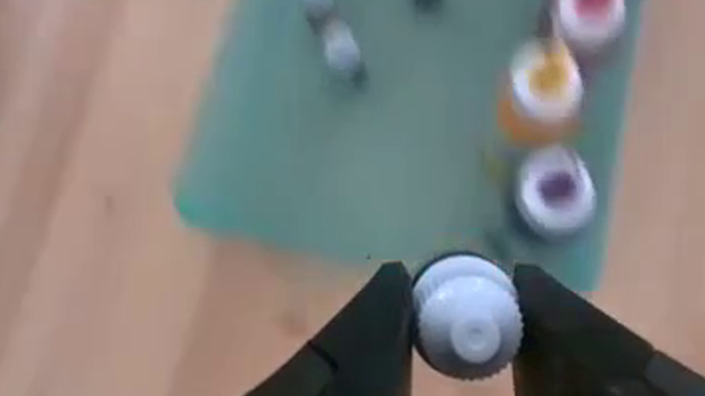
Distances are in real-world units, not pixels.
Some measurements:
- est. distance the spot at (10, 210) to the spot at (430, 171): 228 mm.
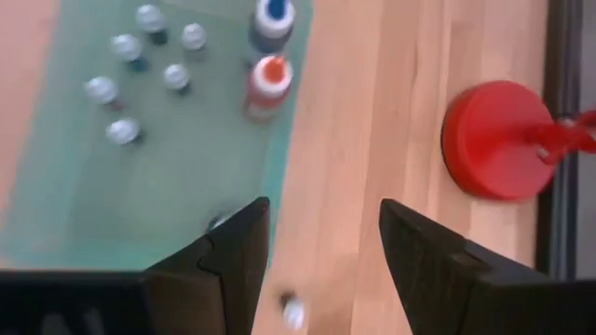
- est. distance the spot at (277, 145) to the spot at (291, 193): 51 mm.
